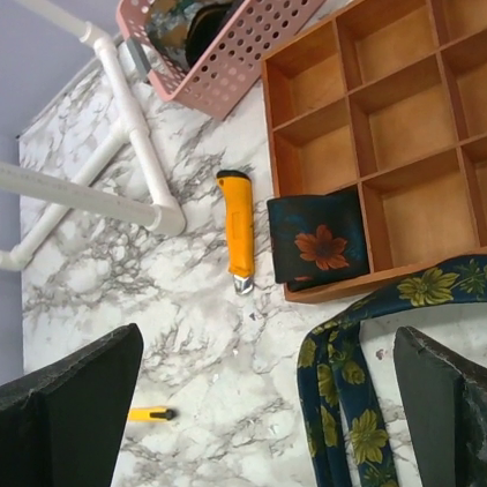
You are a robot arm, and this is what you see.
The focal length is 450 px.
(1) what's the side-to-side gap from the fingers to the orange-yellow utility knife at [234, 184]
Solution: 4.6 cm to the left
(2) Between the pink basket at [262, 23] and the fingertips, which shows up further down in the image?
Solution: The fingertips
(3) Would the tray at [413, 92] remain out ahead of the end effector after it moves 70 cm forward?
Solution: No
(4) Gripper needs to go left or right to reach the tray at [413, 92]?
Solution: Right
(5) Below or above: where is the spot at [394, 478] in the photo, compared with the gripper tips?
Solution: Below
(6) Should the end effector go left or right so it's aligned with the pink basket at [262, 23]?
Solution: Left
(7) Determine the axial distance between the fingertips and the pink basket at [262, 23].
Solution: 42.9 cm
